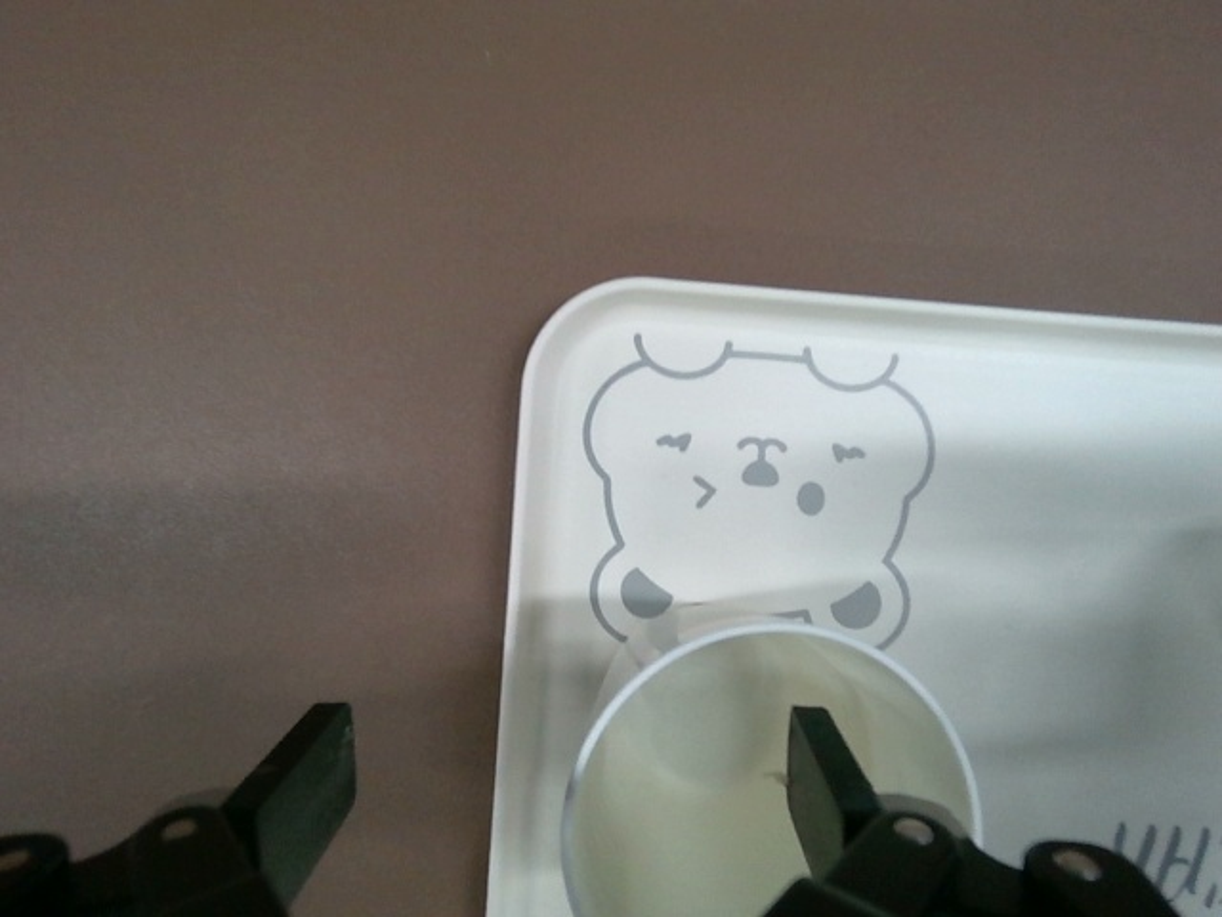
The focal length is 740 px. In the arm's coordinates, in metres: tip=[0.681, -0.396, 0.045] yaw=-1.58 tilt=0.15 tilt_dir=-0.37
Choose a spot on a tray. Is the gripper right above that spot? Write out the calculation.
Tray: at (969, 488)
Spot straight below the gripper: (570, 746)
Offset right in the image ≈ 0.119 m
Offset up in the image ≈ 0.056 m
Image right, in the arm's axes = (cos(yaw), sin(yaw)) = (cos(-1.58), sin(-1.58)) = (-0.009, -1.000)
Image up, in the arm's axes = (-sin(yaw), cos(yaw)) = (1.000, -0.009)
Move = offset right × image right + offset up × image up = 0.119 × (-0.009, -1.000) + 0.056 × (1.000, -0.009) = (0.055, -0.120) m
New position = tip + move = (0.681, -0.396) + (0.055, -0.120) = (0.736, -0.516) m
Length of the move = √(0.055² + (-0.120)²) = 0.132 m
Lined up (within 0.02 m)? 0.132 ≥ 0.02, so no
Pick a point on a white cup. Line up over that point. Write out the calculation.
White cup: at (676, 826)
Spot straight below the gripper: (570, 746)
Offset right in the image ≈ 0.028 m
Offset up in the image ≈ -0.035 m
Image right, in the arm's axes = (cos(yaw), sin(yaw)) = (cos(-1.58), sin(-1.58)) = (-0.009, -1.000)
Image up, in the arm's axes = (-sin(yaw), cos(yaw)) = (1.000, -0.009)
Move = offset right × image right + offset up × image up = 0.028 × (-0.009, -1.000) + (-0.035) × (1.000, -0.009) = (-0.035, -0.028) m
New position = tip + move = (0.681, -0.396) + (-0.035, -0.028) = (0.646, -0.424) m
Length of the move = √((-0.035)² + (-0.028)²) = 0.045 m
Lined up before moving (within 0.02 m)? 0.045 ≥ 0.02, so no
